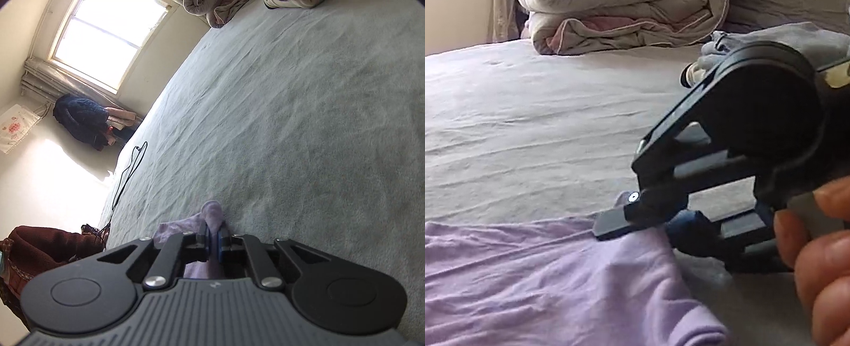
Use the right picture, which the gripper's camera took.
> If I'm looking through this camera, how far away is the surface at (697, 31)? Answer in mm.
1156 mm.
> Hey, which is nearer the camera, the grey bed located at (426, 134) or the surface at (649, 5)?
The grey bed located at (426, 134) sits closer.
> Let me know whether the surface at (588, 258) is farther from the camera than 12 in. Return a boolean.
False
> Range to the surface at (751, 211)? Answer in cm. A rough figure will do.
It's about 23 cm away.
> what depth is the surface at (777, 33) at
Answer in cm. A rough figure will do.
It's about 58 cm away.
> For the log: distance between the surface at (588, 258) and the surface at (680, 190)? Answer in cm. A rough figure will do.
roughly 6 cm
